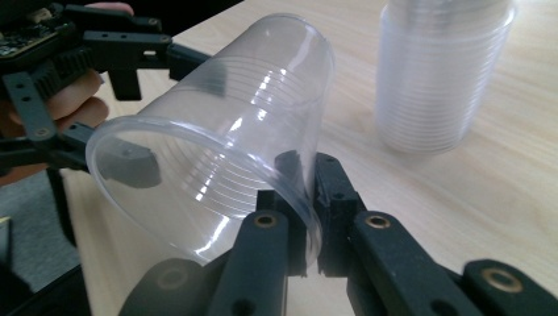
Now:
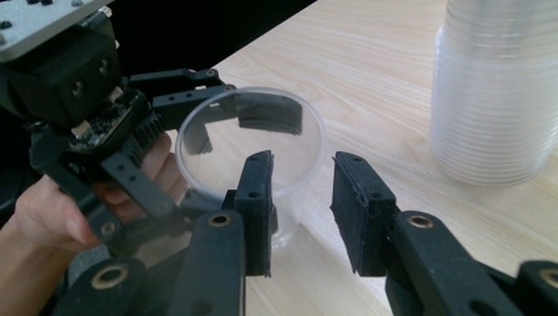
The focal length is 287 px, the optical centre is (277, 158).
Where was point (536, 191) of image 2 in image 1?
[455, 160]
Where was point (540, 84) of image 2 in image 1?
[460, 60]
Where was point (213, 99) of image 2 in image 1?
moved
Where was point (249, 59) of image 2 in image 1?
[214, 28]
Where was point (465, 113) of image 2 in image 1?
[403, 85]
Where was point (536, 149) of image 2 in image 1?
[457, 122]
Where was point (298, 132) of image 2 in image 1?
moved
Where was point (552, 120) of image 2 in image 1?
[470, 95]
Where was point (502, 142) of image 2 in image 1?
[431, 113]
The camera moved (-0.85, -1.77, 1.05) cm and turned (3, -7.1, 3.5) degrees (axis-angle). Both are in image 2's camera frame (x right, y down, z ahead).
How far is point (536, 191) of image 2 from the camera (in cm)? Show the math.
In image 1: (455, 160)
Lens distortion: small
Corrected for the turn = (455, 160) rotated by (-3, 7.1, -3.5) degrees = (509, 163)
Disparity in y = 163 - 191 = -28 px
Pixels from centre = 163 - 158 = 5 px
Depth = (focal length · move down - pixels from centre · move ahead) / disparity = (287 · (-1.77) - 5 · 1.05) / (-28) = (-507.99 - 5.25) / (-28) = -513.24 / (-28) = 18.3 cm
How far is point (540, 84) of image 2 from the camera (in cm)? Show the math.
In image 1: (460, 60)
Lens distortion: small
Corrected for the turn = (460, 60) rotated by (-3, 7.1, -3.5) degrees = (504, 56)
Disparity in x = 504 - 540 = -36 px
Pixels from centre = 504 - 277 = 227 px
Depth = (focal length · move right - pixels from centre · move ahead) / disparity = (287 · (-0.85) - 227 · 1.05) / (-36) = (-243.95 - 238.35) / (-36) = -482.3 / (-36) = 13.4 cm
